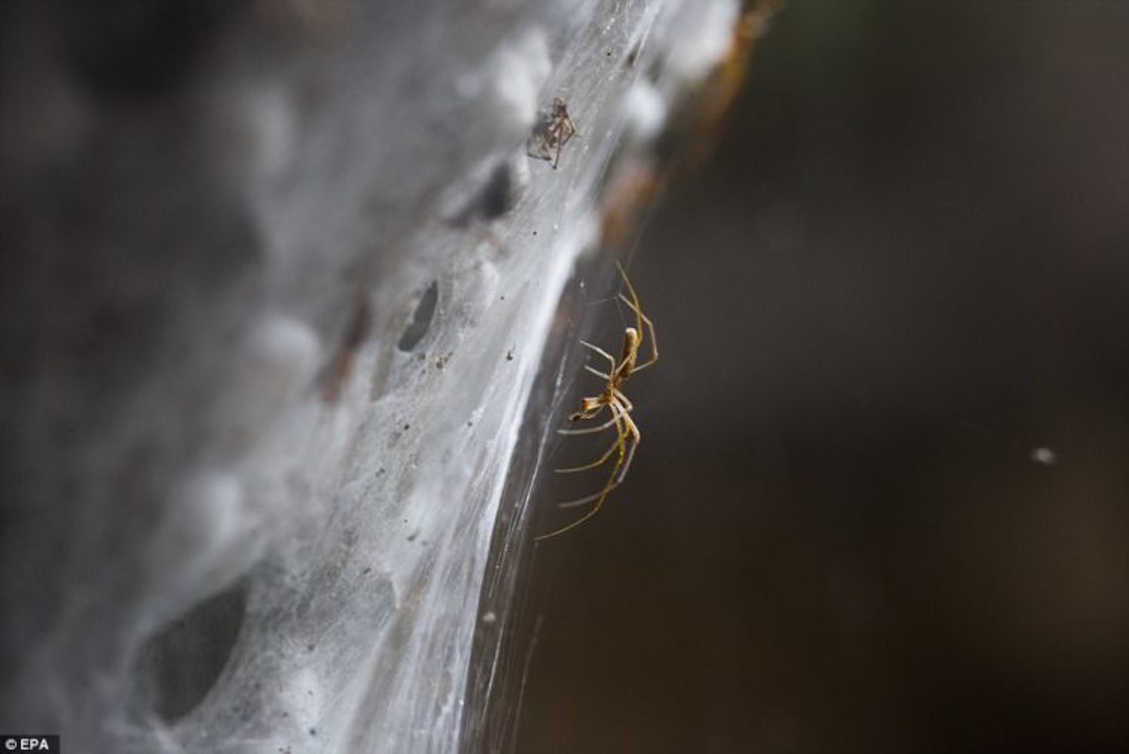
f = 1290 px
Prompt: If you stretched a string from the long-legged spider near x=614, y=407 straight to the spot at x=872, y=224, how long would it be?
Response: My estimate is 5.1 cm.

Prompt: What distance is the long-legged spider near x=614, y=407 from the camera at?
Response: That's 14.1 cm.

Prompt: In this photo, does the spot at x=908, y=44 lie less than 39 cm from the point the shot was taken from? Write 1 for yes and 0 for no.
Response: 1

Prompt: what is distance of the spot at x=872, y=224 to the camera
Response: 17.0 cm.

